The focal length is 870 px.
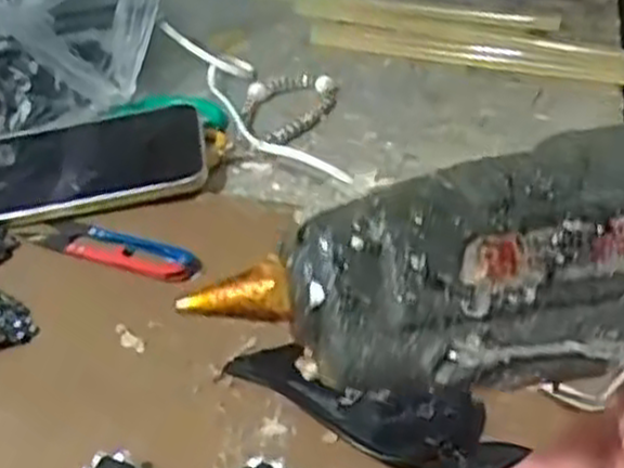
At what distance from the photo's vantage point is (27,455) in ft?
1.321

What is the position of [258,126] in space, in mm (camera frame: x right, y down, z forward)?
(-38, -77, 616)

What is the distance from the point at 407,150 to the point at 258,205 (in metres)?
0.109

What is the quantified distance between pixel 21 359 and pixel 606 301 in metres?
0.345

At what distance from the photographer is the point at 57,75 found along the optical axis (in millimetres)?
583

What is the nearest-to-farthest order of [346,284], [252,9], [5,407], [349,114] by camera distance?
[346,284]
[5,407]
[349,114]
[252,9]

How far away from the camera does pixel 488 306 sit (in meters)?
0.176

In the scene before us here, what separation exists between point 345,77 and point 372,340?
1.594ft

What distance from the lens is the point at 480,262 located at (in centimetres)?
17.7

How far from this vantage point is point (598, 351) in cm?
18.1

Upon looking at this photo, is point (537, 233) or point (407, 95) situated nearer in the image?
point (537, 233)

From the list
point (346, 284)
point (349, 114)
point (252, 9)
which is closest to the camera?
point (346, 284)

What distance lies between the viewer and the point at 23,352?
451 mm

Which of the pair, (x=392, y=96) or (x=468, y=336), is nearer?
(x=468, y=336)

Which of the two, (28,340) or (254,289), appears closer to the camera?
(254,289)

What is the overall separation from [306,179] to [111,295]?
14.5cm

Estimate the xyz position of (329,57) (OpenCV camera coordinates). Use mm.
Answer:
(14, -136, 672)

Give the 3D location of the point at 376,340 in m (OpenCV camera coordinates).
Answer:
(0.013, 0.021, 0.175)

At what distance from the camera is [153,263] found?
489 mm

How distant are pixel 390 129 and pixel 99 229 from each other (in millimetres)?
206

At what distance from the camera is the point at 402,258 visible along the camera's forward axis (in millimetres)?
176

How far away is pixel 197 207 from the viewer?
1.741 ft

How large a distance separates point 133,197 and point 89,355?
0.393 ft
